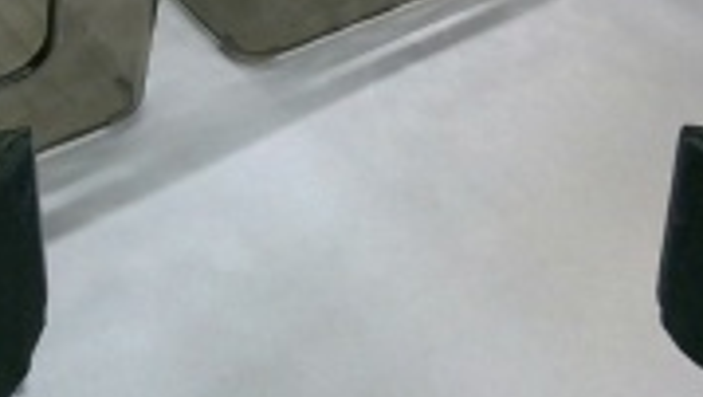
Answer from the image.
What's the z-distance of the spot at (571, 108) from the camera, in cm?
28.8 centimeters
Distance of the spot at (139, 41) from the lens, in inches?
8.2 inches
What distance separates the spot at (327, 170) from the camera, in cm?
23.8 centimeters
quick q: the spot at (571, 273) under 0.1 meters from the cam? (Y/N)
N
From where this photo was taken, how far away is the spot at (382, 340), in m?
0.207 meters
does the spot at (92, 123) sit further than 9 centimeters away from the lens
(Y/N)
Y
